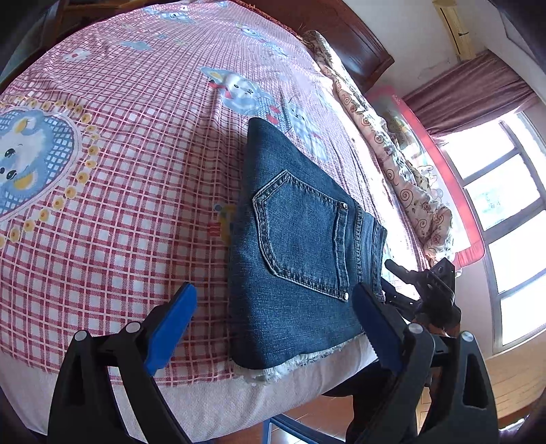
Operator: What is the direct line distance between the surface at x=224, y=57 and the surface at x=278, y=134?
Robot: approx. 31.4 centimetres
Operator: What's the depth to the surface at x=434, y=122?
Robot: approx. 153.6 centimetres
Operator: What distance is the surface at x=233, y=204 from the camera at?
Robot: approx. 19.8 centimetres
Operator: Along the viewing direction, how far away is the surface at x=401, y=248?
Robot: approx. 53.5 centimetres
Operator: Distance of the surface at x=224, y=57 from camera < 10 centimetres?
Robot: nope
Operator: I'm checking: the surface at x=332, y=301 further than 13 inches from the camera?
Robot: nope
